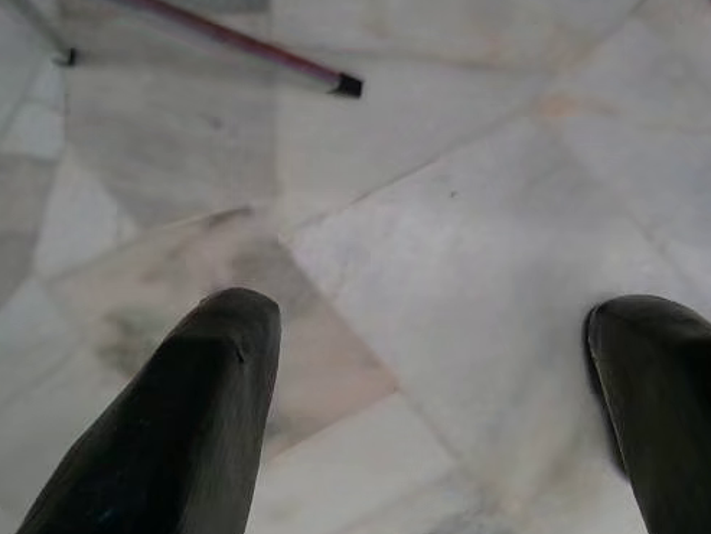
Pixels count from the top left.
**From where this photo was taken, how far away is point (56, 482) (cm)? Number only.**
6

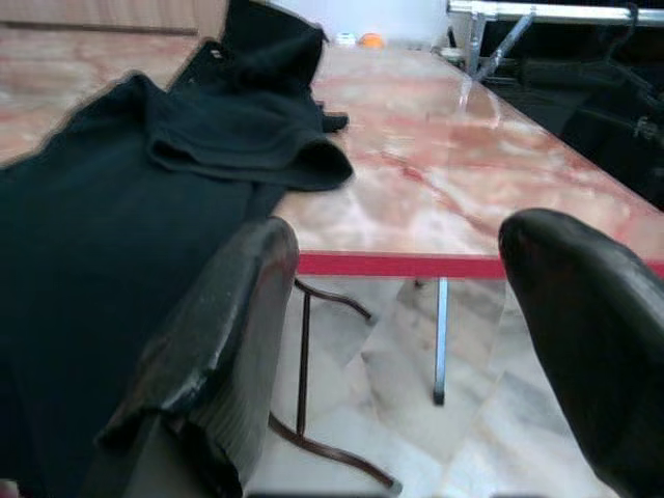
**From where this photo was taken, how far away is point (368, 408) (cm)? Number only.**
101

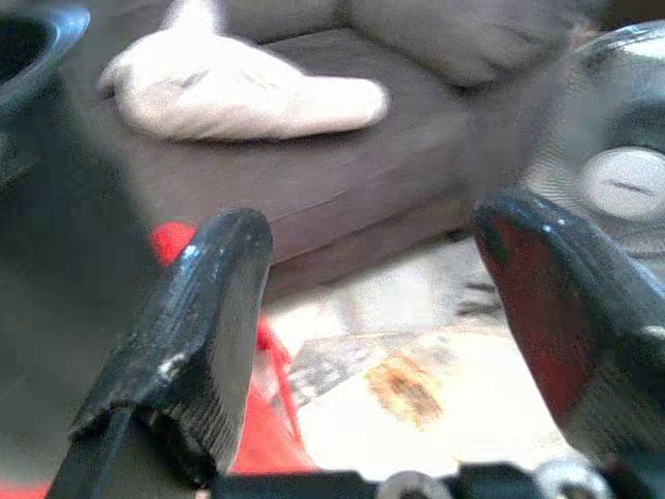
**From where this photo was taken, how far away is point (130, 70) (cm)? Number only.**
65

